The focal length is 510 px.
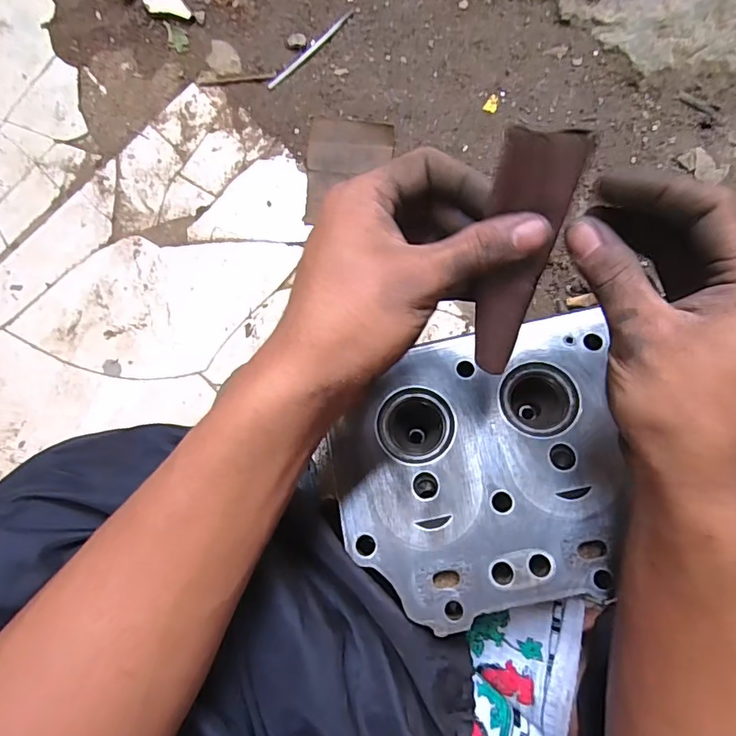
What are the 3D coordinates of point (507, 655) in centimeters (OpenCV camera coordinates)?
(9.9, 20.4, 36.0)

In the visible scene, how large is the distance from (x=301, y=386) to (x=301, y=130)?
0.342 meters

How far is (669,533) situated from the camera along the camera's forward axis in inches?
8.64

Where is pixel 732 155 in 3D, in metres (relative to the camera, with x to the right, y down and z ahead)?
(0.324, -0.189, 0.442)

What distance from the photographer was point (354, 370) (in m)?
0.207

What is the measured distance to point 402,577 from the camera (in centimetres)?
30.2

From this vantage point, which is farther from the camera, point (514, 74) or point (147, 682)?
point (514, 74)

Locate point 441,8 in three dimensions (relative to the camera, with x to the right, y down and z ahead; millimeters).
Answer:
(68, -331, 460)

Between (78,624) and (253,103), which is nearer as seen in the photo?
(78,624)

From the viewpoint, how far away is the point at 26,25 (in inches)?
17.90

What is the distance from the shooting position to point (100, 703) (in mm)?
197

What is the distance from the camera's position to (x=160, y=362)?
0.458m

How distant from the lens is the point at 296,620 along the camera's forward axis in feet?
0.916

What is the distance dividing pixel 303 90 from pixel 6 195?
11.26 inches

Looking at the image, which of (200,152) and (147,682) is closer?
(147,682)

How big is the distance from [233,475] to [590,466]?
22.1 cm

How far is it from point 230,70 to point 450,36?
20.5 centimetres

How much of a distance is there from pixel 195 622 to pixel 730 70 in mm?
594

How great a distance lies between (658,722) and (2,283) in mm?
567

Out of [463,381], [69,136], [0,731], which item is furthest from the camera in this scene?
[69,136]

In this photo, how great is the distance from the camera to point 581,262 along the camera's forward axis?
231 millimetres

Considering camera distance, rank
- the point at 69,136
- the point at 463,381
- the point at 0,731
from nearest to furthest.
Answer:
1. the point at 0,731
2. the point at 463,381
3. the point at 69,136

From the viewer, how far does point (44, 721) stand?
0.192 meters
